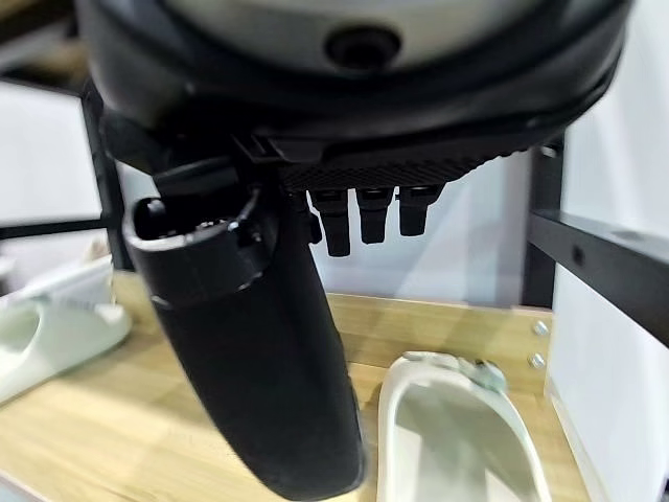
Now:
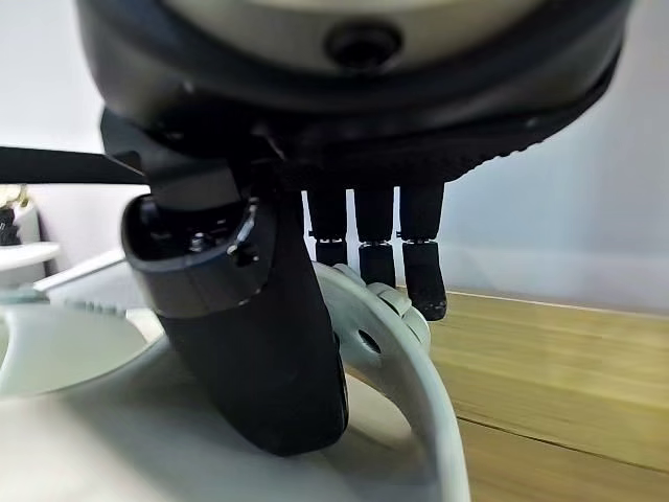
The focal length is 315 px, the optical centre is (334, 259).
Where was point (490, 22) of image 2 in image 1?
on the gripper
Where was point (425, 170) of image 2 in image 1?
on the gripper
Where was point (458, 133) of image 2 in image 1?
on the gripper
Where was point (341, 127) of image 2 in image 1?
on the gripper
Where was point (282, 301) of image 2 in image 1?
on the gripper
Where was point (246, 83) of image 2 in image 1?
on the gripper
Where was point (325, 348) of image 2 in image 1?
on the gripper
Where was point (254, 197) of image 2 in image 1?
on the gripper
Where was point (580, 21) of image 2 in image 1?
on the gripper
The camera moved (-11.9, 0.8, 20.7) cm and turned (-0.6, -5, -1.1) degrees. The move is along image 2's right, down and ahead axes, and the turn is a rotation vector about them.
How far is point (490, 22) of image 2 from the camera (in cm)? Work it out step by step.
In image 1: it moves with the camera, so can't triangulate
Depth by eye ≈ 4.1 cm
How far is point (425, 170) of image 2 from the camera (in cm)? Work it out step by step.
In image 1: it moves with the camera, so can't triangulate
Depth by eye ≈ 7.1 cm
